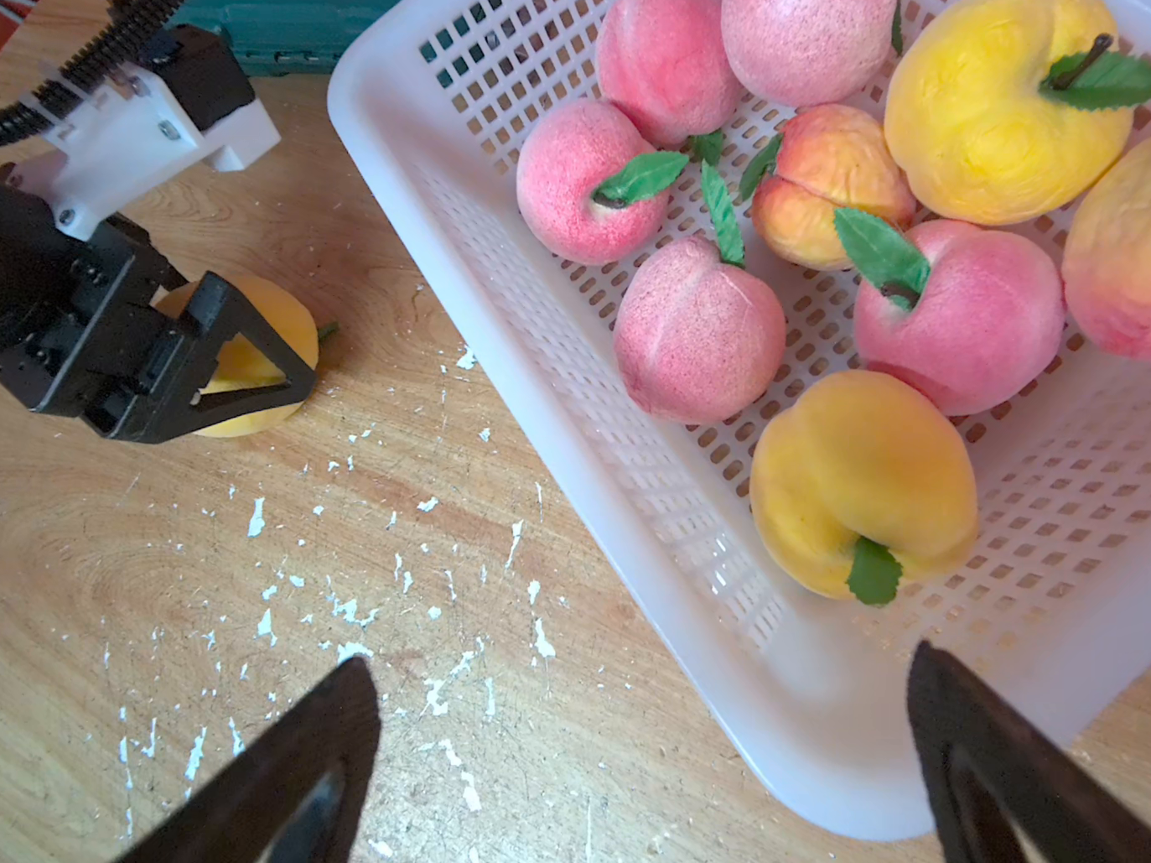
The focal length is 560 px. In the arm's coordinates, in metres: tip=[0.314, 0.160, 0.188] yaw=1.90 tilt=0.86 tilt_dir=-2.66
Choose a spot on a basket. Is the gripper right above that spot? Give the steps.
Basket: at (356, 107)
Going straight down, the gripper lands at: (691, 655)
Offset right in the picture ≈ -0.146 m
Offset up in the picture ≈ 0.204 m
Picture right, in the arm's axes = (cos(yaw), sin(yaw)) = (cos(1.90), sin(1.90)) = (-0.323, 0.946)
Picture up, in the arm's axes = (-sin(yaw), cos(yaw)) = (-0.946, -0.323)
Move = offset right × picture right + offset up × picture up = -0.146 × (-0.323, 0.946) + 0.204 × (-0.946, -0.323) = (-0.146, -0.204) m
Target = tip + move = (0.314, 0.160) + (-0.146, -0.204) = (0.168, -0.044) m
Length of the move = √((-0.146)² + (-0.204)²) = 0.251 m
Lined up (within 0.02 m)? 0.251 ≥ 0.02, so no
